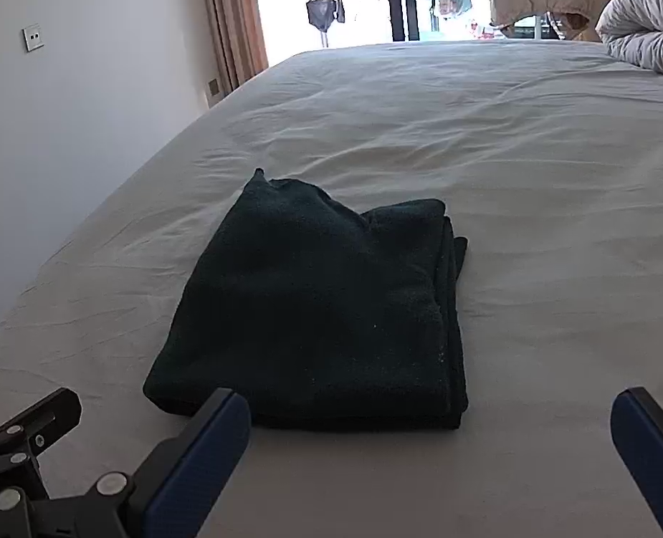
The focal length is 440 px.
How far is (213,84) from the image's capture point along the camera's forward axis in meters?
2.25

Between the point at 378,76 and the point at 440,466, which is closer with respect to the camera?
the point at 440,466

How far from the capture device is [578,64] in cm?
97.9

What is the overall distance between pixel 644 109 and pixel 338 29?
302.7 centimetres

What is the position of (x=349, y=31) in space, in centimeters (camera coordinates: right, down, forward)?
(6.2, -187.6, 314.4)

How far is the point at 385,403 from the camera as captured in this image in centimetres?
26.2

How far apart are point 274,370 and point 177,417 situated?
0.10 meters

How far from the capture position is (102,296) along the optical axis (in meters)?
0.46

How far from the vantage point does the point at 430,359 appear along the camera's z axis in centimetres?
27.1

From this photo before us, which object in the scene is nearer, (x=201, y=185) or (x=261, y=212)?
(x=261, y=212)

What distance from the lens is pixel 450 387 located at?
0.901 ft

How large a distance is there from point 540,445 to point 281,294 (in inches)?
8.52

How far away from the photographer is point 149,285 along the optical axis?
1.497ft

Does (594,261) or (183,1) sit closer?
(594,261)

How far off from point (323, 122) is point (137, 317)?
1.667 ft

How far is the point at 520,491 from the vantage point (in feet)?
0.72

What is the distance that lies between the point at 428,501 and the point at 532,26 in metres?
2.31

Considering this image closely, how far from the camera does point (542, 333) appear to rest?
31.1 cm

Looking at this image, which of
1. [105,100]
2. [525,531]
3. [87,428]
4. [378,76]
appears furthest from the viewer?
[105,100]

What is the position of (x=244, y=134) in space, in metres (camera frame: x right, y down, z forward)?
(-0.171, -0.246, 0.789)

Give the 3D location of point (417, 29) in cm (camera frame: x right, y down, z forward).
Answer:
(42.9, -136.1, 220.0)

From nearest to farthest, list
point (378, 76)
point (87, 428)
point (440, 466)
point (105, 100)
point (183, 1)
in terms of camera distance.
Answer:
point (440, 466), point (87, 428), point (378, 76), point (105, 100), point (183, 1)

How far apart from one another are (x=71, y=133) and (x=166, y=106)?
64.5 centimetres
